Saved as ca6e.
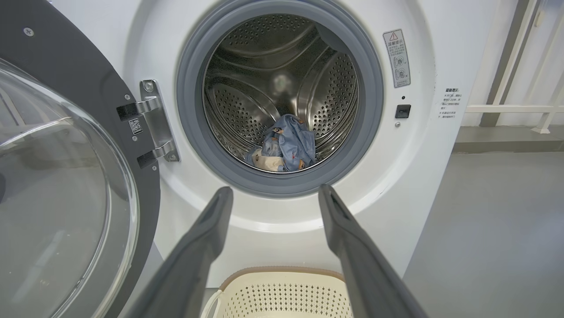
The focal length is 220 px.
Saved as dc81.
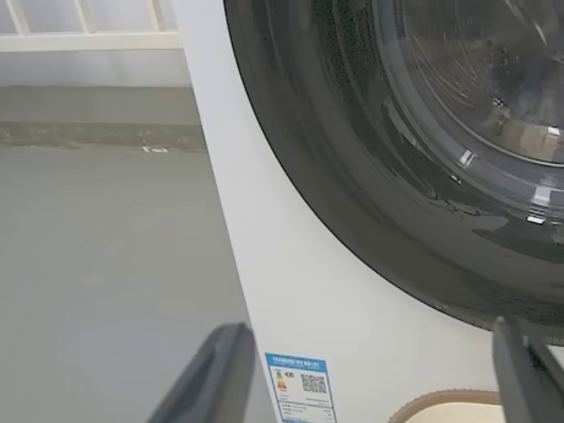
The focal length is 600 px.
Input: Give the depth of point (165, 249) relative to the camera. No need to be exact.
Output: 1083 mm.
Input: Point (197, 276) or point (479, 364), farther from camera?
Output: Point (197, 276).
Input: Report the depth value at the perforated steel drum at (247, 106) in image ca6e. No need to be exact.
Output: 612 mm.
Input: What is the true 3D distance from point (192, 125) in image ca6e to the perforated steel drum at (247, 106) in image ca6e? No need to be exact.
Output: 284 mm.
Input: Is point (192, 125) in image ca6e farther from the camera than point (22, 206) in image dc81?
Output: No.
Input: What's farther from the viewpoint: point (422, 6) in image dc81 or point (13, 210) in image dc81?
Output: Point (13, 210) in image dc81.
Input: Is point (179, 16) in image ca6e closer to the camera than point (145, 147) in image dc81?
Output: Yes.
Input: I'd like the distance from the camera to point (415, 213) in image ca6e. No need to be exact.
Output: 406 mm.
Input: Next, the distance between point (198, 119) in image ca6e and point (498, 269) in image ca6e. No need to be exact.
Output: 833 mm.
